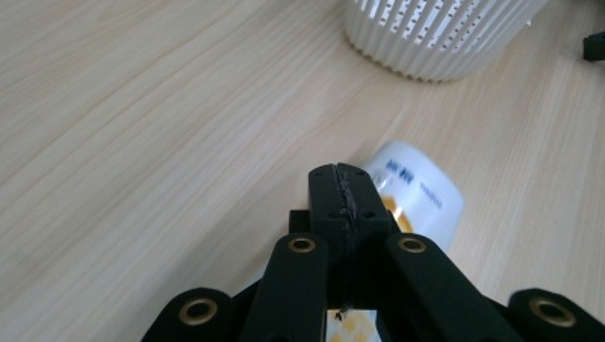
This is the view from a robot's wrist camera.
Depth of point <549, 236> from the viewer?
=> 18.6 centimeters
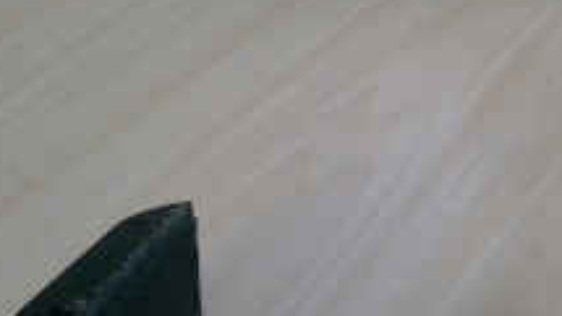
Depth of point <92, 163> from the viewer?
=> 21.3 centimeters
